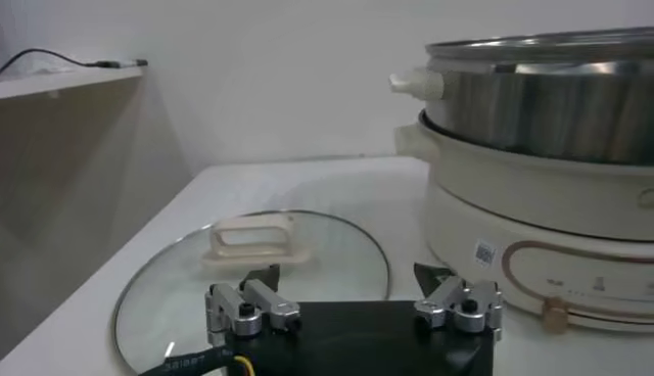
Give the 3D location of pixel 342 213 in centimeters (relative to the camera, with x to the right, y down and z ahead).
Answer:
(1.8, 3.1, 48.7)

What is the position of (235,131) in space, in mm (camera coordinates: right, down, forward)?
(-194, -122, 686)

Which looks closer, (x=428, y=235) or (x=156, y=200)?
(x=428, y=235)

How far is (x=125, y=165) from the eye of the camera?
724 mm

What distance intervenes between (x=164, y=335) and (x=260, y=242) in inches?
4.71

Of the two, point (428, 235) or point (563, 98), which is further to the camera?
point (428, 235)

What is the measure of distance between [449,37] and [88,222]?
87.6 centimetres

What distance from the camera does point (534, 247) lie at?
262mm

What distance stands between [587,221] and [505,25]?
0.476 meters

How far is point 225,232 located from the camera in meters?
0.354

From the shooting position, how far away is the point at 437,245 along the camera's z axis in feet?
1.169

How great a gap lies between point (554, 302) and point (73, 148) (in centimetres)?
87.4

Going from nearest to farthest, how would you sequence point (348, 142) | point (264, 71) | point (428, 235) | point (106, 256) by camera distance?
point (428, 235), point (264, 71), point (348, 142), point (106, 256)

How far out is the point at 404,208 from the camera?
0.487 meters

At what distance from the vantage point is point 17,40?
2.081ft

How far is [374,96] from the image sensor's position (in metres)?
0.645

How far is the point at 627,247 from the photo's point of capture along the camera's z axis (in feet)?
0.764

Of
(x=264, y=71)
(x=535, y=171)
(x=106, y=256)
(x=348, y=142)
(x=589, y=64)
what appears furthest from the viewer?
(x=106, y=256)

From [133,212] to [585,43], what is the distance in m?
0.844

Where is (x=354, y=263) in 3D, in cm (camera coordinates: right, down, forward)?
(2.7, 8.0, 37.6)

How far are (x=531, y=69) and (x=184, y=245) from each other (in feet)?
1.367

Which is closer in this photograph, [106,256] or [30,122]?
[30,122]

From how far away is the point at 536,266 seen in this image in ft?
0.871
